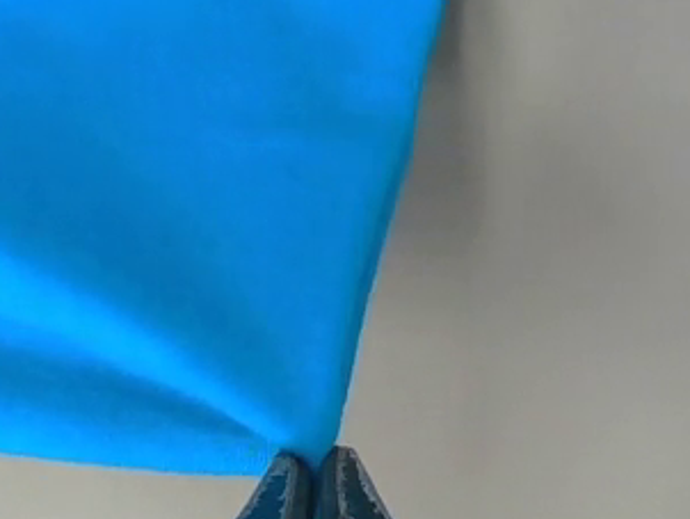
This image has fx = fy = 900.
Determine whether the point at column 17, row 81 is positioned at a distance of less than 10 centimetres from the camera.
no
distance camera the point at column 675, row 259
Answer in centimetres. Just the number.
20.5
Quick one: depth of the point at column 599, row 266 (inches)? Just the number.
8.3
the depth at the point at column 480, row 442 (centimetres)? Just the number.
22.9
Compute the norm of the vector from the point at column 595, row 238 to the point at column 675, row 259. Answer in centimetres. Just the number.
1.8
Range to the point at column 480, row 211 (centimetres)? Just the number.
21.4
